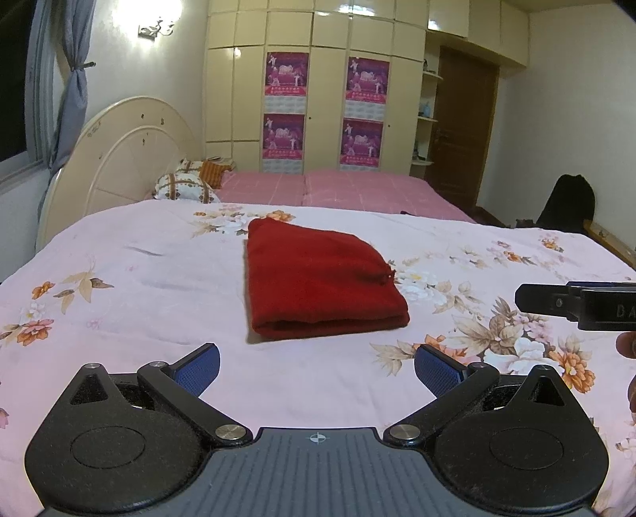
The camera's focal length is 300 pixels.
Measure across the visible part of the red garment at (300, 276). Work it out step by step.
True size: about 22.4 cm
Endpoints: (247, 280), (392, 271)
Apparent size = sqrt((392 - 247)^2 + (280 - 271)^2) = 145 px
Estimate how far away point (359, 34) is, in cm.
203.7
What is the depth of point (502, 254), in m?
0.648
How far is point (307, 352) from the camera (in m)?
0.366
